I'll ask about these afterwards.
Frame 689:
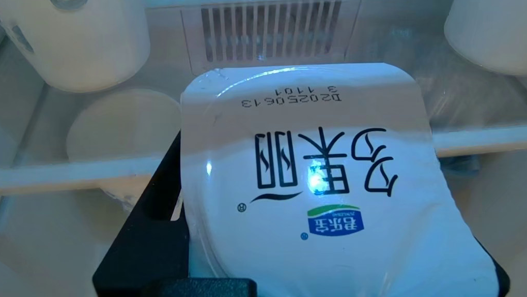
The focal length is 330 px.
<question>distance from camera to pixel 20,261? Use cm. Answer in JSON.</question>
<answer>{"estimate_cm": 17.5}</answer>
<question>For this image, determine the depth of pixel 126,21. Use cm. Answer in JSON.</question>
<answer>{"estimate_cm": 14.0}</answer>
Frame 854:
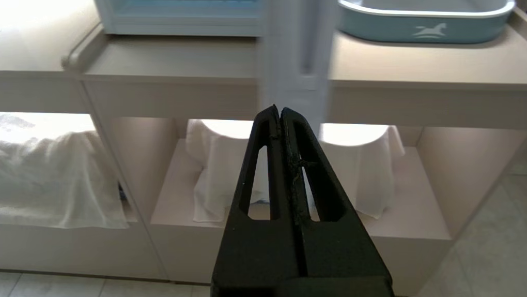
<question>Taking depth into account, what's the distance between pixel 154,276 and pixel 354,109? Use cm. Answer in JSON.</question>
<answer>{"estimate_cm": 94.2}</answer>
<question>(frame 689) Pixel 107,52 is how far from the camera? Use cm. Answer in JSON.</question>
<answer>{"estimate_cm": 14.1}</answer>
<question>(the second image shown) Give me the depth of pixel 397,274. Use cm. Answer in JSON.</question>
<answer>{"estimate_cm": 105.5}</answer>
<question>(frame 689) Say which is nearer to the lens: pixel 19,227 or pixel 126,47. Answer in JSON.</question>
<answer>{"estimate": "pixel 126,47"}</answer>
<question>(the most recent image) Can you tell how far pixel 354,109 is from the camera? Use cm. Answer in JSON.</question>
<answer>{"estimate_cm": 59.2}</answer>
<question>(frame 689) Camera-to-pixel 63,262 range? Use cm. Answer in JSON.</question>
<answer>{"estimate_cm": 21.2}</answer>
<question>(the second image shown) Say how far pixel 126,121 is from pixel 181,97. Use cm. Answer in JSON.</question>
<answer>{"estimate_cm": 23.5}</answer>
